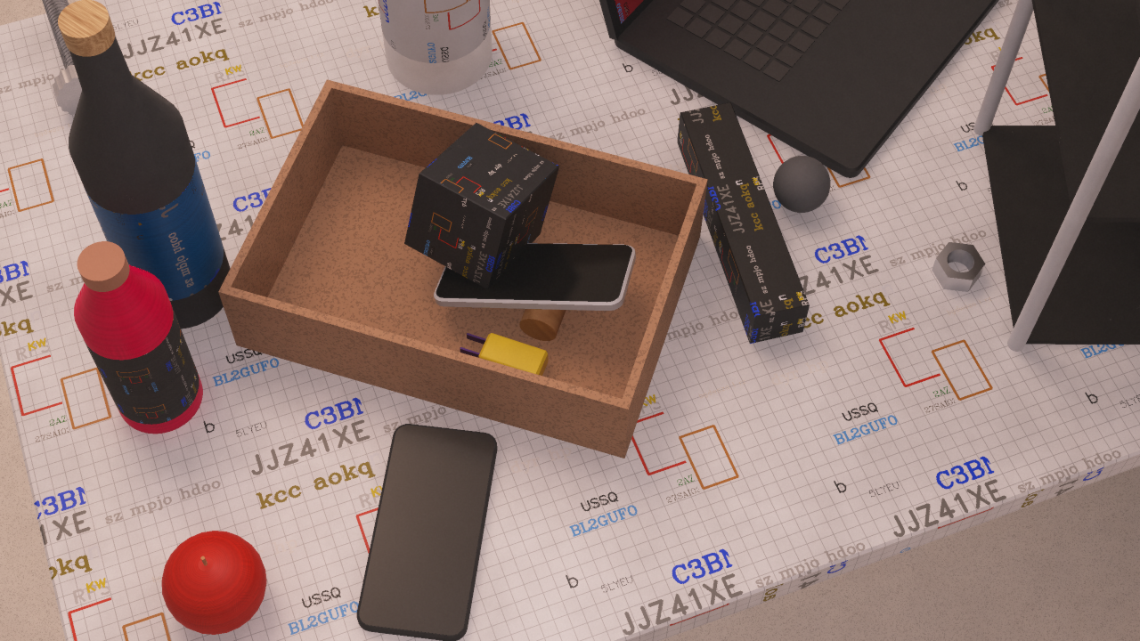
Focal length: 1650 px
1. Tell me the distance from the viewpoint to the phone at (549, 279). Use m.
It's roughly 1.193 meters from the lens.
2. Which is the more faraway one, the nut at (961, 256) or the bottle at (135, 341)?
The farther one is the nut.
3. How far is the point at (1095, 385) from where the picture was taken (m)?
I'd estimate 1.204 meters.
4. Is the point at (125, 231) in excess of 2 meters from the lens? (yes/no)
no
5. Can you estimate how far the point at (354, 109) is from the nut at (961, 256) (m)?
I'd say 0.476 meters.
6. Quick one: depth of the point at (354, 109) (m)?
Its depth is about 1.261 meters.
